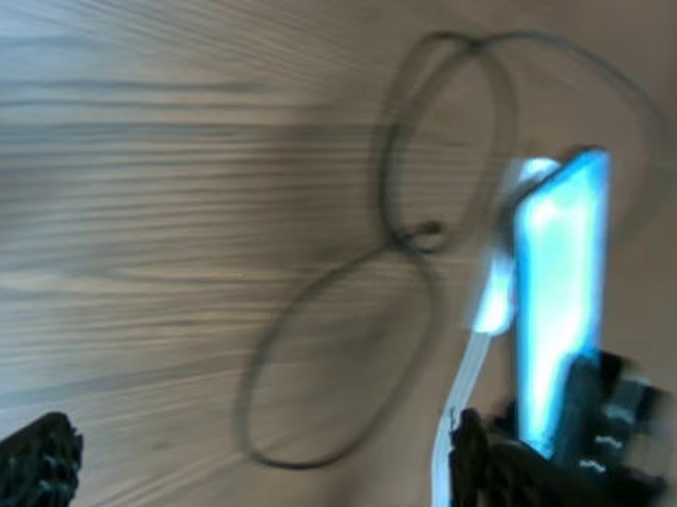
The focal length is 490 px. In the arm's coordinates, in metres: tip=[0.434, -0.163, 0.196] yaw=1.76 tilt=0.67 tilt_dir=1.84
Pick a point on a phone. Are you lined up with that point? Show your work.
Phone: pixel (560, 214)
Going straight down, the gripper lands at: (20, 207)
Error right in the image ≈ 0.179 m
Error up in the image ≈ 0.009 m
Image right, in the arm's axes = (cos(yaw), sin(yaw)) = (cos(1.76), sin(1.76)) = (-0.188, 0.982)
Image up, in the arm's axes = (-sin(yaw), cos(yaw)) = (-0.982, -0.188)
Move = error right × image right + error up × image up = 0.179 × (-0.188, 0.982) + 0.009 × (-0.982, -0.188) = (-0.042, 0.174) m
Goal = tip + move = (0.434, -0.163) + (-0.042, 0.174) = (0.392, 0.011) m
Distance to move = √((-0.042)² + 0.174²) = 0.179 m
Lined up (within 0.02 m)? 0.179 ≥ 0.02, so no
